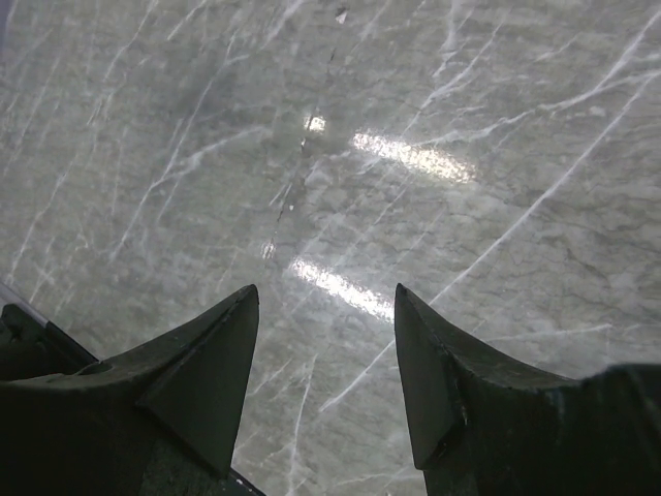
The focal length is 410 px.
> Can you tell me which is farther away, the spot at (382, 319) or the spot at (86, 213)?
The spot at (86, 213).
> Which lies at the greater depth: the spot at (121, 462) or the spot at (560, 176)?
The spot at (560, 176).
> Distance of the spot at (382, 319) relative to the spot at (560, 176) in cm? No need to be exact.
Around 16cm.
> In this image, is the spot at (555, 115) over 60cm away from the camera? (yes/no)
No.
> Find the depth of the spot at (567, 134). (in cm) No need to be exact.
Around 26cm.
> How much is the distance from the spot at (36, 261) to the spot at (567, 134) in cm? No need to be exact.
Around 61cm.
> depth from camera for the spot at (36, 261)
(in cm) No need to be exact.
Around 52cm.
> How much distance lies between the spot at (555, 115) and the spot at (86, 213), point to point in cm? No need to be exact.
Around 49cm.
